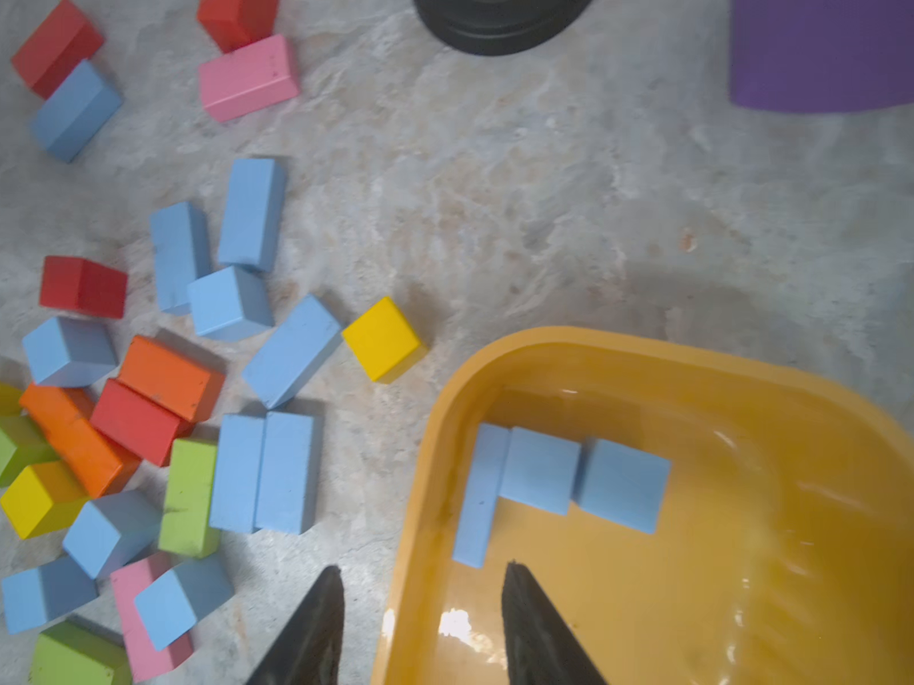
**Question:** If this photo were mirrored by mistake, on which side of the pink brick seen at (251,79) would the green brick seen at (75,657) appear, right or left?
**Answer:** Right

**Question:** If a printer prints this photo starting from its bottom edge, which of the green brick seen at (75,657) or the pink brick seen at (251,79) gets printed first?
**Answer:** The green brick

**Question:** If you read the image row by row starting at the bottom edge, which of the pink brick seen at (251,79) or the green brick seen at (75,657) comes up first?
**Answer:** The green brick

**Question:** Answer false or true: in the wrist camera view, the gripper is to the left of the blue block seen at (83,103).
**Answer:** False

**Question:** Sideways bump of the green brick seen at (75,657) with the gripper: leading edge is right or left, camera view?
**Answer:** Left

